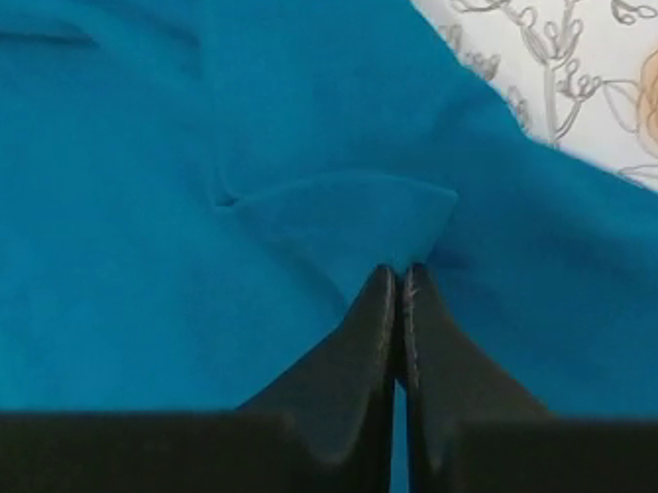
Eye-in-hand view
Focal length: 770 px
The camera sees pixel (x=336, y=95) at a depth of 20.3 cm.
The picture puts pixel (x=519, y=364) at a depth of 20.0 cm.
The picture puts pixel (x=175, y=270) at a depth of 23.0 cm.
